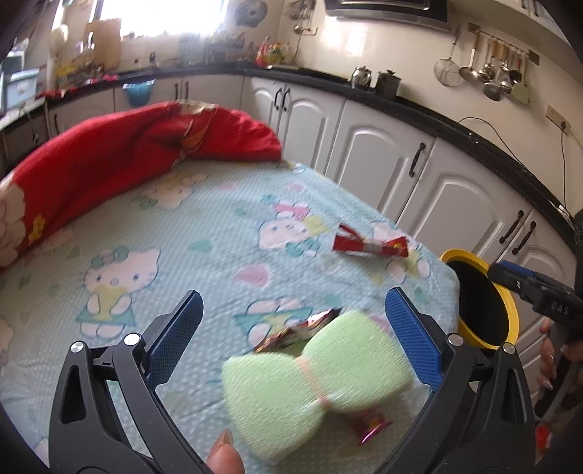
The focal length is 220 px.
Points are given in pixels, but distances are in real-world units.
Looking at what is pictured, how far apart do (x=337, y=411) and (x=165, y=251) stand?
0.743 feet

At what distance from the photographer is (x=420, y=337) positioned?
0.07 m

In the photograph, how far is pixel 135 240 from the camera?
0.22 metres

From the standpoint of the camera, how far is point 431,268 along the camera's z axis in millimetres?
284

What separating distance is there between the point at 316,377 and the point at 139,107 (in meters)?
1.38

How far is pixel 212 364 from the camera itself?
15.0cm

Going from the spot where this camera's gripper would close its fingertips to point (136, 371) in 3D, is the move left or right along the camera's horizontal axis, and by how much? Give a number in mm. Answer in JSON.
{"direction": "left", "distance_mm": 48}

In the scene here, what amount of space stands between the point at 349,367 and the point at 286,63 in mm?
2002

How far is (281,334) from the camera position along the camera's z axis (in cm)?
16.2

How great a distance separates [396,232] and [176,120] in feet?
1.40

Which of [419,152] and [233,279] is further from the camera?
[419,152]

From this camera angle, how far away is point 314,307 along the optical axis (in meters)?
0.21

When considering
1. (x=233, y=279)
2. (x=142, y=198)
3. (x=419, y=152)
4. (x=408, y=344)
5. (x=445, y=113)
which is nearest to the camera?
(x=408, y=344)

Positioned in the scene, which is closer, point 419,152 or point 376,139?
point 419,152

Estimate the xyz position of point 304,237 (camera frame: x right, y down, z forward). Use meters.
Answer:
(0.017, 0.007, 0.287)

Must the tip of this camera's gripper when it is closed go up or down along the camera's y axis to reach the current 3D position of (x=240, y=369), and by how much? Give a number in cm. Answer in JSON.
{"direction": "down", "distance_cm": 6.1}

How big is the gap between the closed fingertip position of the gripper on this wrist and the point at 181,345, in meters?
0.07

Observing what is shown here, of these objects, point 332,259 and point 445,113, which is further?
point 445,113

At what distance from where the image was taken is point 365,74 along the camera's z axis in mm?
923

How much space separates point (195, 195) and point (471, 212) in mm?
755

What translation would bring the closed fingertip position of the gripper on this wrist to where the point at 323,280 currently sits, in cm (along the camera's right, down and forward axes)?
(3.6, 1.8, 11.0)

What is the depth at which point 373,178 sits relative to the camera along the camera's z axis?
81.4 cm

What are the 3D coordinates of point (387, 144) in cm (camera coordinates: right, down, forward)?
(34.9, -31.7, 71.6)

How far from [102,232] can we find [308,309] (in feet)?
0.90

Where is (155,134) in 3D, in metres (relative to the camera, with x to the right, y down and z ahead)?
(-0.229, -0.165, 0.303)

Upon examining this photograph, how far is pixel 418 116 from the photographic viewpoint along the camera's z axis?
56.6cm

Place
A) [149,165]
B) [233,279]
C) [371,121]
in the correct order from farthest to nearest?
[371,121] > [149,165] > [233,279]
